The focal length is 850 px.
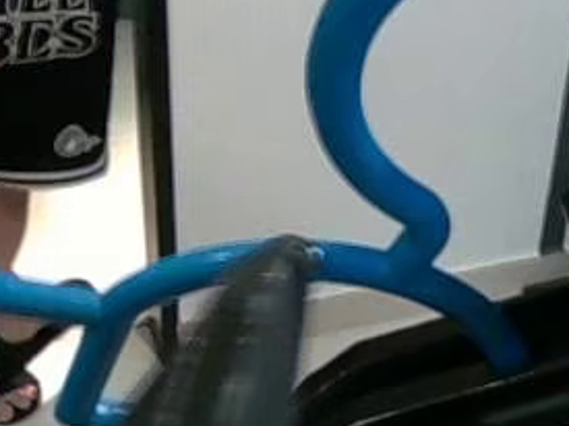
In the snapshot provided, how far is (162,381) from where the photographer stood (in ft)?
0.280

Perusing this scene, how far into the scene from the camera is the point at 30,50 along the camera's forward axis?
113.3 centimetres

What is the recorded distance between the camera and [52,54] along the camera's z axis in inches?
45.17

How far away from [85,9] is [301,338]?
1.107 meters

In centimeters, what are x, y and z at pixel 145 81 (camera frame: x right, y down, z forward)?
(-19.5, -19.0, 125.2)

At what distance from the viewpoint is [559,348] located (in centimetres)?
13.0

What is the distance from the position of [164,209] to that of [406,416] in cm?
121.5

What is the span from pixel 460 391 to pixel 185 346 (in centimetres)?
5.7

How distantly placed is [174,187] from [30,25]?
0.324 m

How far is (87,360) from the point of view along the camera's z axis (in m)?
0.133

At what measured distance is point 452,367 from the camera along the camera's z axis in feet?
0.443

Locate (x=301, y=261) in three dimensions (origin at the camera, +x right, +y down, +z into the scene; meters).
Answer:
(0.002, 0.006, 0.104)

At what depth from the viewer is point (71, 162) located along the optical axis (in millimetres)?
1229

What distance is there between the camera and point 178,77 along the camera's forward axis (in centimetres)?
125.3

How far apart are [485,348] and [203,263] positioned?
45 millimetres

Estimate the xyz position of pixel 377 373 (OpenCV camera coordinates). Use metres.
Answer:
(0.015, 0.026, 0.137)

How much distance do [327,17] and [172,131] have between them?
1.205 meters

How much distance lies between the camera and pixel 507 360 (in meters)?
0.129
